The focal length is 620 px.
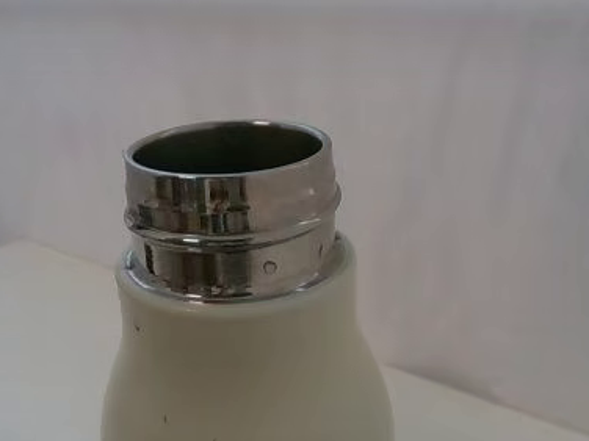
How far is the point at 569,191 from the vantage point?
1.375 ft

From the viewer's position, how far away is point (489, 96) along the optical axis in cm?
42.9

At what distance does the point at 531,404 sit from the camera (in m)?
0.474

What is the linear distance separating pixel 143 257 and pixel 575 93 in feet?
1.182

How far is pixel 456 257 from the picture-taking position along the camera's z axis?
1.543ft

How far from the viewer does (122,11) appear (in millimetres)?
563

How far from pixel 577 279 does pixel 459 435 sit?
136 millimetres

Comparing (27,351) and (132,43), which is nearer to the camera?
(27,351)

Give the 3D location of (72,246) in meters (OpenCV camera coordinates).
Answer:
(-0.256, 0.029, 0.692)

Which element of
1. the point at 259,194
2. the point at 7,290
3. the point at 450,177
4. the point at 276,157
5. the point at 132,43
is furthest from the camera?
the point at 7,290

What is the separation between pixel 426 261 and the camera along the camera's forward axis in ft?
1.586

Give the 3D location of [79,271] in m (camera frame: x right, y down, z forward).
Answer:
(-0.246, 0.058, 0.681)

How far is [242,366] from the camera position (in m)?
0.110

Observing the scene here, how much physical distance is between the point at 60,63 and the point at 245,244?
0.582 m

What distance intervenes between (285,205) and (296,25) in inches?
15.92

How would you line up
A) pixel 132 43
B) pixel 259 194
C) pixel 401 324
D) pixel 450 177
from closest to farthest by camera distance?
1. pixel 259 194
2. pixel 450 177
3. pixel 401 324
4. pixel 132 43

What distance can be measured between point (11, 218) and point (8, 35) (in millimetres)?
218

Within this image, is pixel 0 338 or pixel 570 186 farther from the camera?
pixel 0 338

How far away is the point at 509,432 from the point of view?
457mm

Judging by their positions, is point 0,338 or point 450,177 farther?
point 0,338

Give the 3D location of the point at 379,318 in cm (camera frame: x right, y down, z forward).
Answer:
(7.0, 8.2, 52.0)

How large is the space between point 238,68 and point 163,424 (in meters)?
0.436

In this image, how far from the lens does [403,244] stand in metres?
0.489
